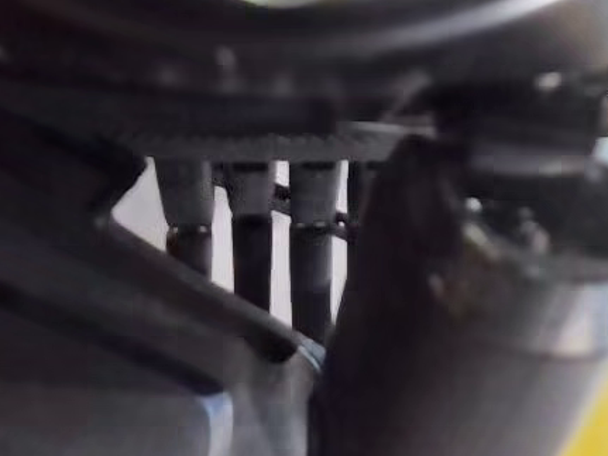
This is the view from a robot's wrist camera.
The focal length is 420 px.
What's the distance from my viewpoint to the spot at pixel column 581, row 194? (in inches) 2.0 in
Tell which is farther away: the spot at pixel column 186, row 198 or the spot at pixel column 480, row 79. the spot at pixel column 186, row 198
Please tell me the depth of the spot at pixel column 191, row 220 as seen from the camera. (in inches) 5.0 in
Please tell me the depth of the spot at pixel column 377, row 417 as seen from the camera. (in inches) 2.3 in
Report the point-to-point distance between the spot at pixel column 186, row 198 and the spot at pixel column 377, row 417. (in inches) 3.4 in
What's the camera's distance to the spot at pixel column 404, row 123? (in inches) 2.2 in
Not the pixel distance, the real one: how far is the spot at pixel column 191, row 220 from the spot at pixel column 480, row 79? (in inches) 3.8 in
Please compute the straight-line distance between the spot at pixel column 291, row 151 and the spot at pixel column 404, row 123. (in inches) 0.9 in
